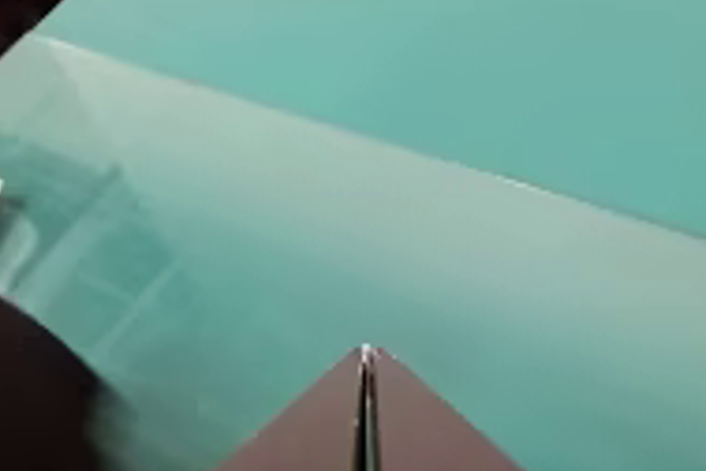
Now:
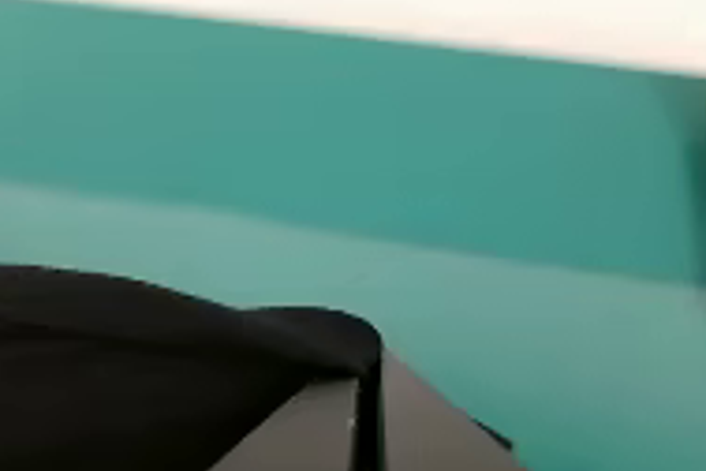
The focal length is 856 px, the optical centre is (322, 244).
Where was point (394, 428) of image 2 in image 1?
on the gripper
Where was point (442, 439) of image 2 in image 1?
on the gripper
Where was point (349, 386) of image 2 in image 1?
on the gripper
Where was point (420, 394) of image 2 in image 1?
on the gripper
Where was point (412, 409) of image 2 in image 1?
on the gripper
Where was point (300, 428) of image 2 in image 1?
on the gripper
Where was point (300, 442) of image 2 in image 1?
on the gripper
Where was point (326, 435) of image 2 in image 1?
on the gripper
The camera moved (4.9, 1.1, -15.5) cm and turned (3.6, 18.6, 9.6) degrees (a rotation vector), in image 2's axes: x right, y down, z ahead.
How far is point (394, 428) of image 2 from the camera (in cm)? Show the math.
In image 1: it moves with the camera, so can't triangulate
Depth by eye ≈ 12.7 cm
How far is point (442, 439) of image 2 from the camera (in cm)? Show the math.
In image 1: it moves with the camera, so can't triangulate
Depth by eye ≈ 12.1 cm
